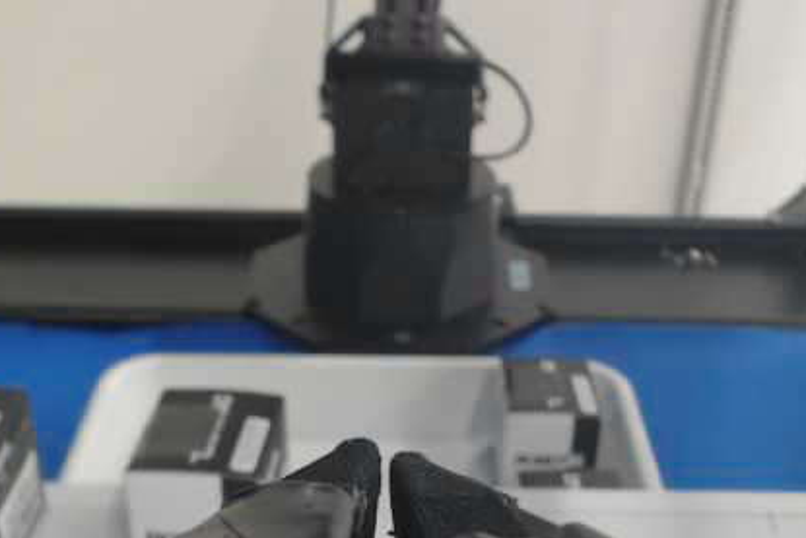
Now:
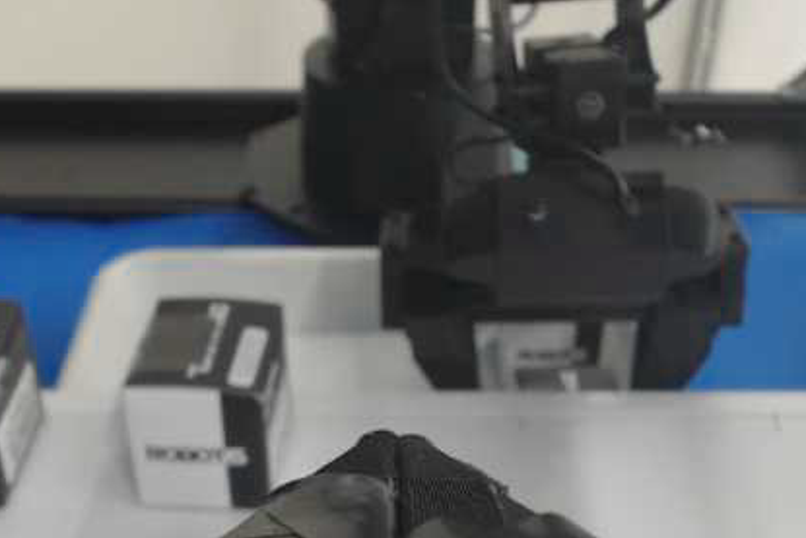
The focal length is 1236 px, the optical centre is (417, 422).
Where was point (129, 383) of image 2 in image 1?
[130, 469]
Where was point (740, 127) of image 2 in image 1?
[731, 251]
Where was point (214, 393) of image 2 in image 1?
[216, 477]
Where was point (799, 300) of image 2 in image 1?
[792, 412]
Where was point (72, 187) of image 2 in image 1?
[79, 297]
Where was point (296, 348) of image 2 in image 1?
[296, 443]
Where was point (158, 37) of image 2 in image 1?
[165, 166]
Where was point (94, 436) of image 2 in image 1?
[94, 526]
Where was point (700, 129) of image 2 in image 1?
[691, 252]
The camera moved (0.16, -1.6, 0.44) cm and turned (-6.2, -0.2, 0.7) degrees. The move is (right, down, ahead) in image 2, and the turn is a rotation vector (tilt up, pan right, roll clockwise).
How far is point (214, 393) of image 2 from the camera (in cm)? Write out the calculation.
Same point in image 1: (216, 477)
Lens distortion: small
Without the rotation = (216, 477) rotated by (6.2, 0.2, -0.7) degrees = (220, 346)
Parallax in y = 346 − 393 = -47 px
Pixels from centre = 346 − 422 = -76 px
Depth = (focal length × move down − pixels from centre × move ahead) / parallax = (1236 × (-1.6) − (-76) × 0.44) / (-47) = (-1977.6 − (-33.44)) / (-47) = -1944.16 / (-47) = 41.4 cm
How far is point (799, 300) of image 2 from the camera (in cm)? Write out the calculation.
Same point in image 1: (792, 412)
Lens distortion: small
Without the rotation = (792, 412) rotated by (6.2, 0.2, -0.7) degrees = (798, 273)
Parallax in y = 273 − 300 = -27 px
Pixels from centre = 273 − 422 = -149 px
Depth = (focal length × move down − pixels from centre × move ahead) / parallax = (1236 × (-1.6) − (-149) × 0.44) / (-27) = (-1977.6 − (-65.56)) / (-27) = -1912.04 / (-27) = 70.8 cm
